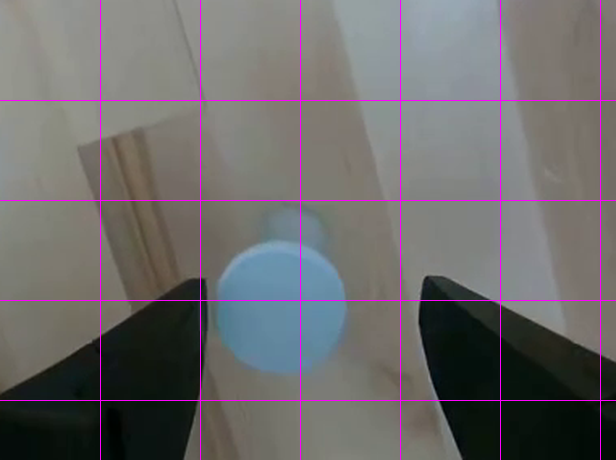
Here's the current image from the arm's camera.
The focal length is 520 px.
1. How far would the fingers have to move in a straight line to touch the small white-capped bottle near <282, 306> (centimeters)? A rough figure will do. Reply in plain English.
Estimated at 1 cm.
